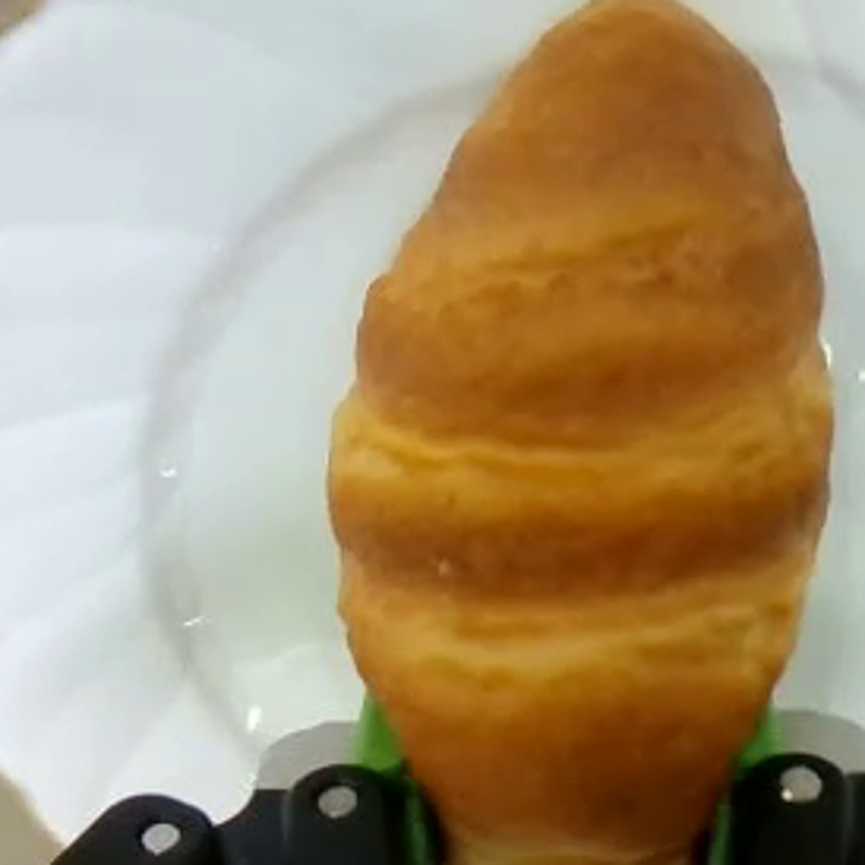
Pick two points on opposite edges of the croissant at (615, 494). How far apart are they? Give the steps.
Physical span ≈ 5.3 cm
Opposite edges: (337, 425), (818, 545)
Apparent span = sqrt((818 - 337)^2 + (545 - 425)^2) = 496 px
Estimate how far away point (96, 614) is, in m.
0.158
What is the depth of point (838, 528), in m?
0.157
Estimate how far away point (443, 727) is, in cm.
11.4
